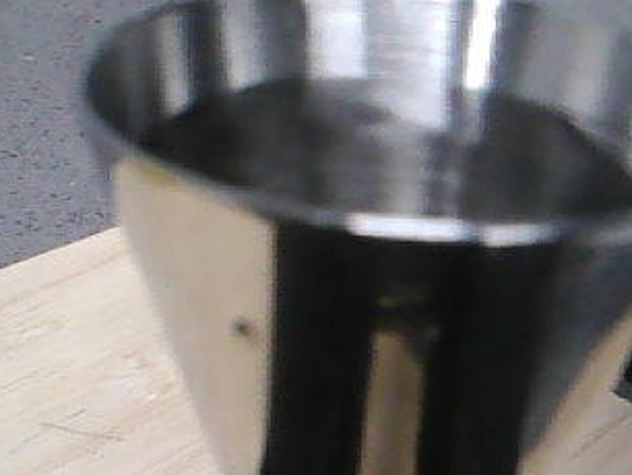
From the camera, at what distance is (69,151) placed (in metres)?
0.409

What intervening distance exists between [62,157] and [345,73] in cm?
32.3

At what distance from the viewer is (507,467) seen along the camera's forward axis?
0.072 meters

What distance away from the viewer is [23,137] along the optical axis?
0.416 metres

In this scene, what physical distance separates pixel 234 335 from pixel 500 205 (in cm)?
3.3

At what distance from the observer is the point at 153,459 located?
0.818 feet

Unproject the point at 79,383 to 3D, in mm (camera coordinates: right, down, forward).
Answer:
(-62, 38, 271)

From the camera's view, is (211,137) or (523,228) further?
(211,137)

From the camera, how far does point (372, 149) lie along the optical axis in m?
0.094

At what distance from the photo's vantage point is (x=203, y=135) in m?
0.092

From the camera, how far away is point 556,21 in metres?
0.097

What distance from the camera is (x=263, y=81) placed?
0.313 feet

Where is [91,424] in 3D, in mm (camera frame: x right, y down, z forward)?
(-56, 47, 258)

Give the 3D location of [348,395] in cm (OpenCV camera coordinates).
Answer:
(0.2, 1.0, 6.6)

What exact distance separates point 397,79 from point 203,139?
0.78 inches

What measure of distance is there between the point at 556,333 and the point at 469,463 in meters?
0.013

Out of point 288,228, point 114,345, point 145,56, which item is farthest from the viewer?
point 114,345

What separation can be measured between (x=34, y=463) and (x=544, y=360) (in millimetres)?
204

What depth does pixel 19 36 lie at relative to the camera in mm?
500

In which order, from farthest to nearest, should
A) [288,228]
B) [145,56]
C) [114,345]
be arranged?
[114,345]
[145,56]
[288,228]

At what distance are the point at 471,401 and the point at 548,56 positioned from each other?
1.72 inches

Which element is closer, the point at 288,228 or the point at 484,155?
the point at 288,228

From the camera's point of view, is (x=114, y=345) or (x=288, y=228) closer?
(x=288, y=228)
